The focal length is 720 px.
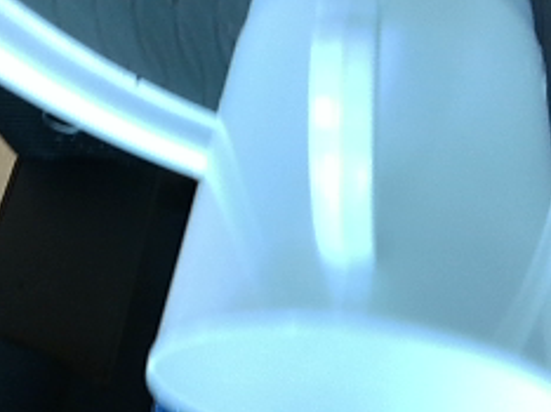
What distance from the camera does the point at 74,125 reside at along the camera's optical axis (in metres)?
0.503

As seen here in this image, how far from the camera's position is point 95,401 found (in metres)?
0.439

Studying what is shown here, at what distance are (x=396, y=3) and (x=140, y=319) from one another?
40.8 centimetres

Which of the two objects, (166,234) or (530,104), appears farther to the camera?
(166,234)

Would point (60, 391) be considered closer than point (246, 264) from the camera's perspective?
No

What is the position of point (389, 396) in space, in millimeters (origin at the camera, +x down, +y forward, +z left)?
(33, 128, -20)

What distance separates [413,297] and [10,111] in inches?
17.97

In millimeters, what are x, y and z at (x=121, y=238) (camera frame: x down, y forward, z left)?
(23, 505, 108)

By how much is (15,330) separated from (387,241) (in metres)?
0.432

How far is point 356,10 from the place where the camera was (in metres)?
0.085

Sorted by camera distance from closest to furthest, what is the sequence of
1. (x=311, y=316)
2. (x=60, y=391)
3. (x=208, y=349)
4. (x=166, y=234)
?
1. (x=311, y=316)
2. (x=208, y=349)
3. (x=60, y=391)
4. (x=166, y=234)

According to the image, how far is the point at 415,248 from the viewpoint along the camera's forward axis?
101 mm

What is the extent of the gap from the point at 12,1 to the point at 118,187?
36.1 cm

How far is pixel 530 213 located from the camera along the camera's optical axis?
0.370ft

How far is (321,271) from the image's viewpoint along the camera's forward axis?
3.91 inches

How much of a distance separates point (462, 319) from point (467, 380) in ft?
0.075

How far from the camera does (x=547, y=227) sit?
116mm

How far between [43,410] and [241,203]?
0.313 metres

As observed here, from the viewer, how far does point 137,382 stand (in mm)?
500

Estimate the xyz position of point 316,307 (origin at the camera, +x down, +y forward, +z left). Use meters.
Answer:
(0.014, 0.097, -0.006)

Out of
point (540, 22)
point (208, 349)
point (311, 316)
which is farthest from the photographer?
point (540, 22)

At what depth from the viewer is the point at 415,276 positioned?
0.098m

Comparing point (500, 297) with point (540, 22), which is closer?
point (500, 297)
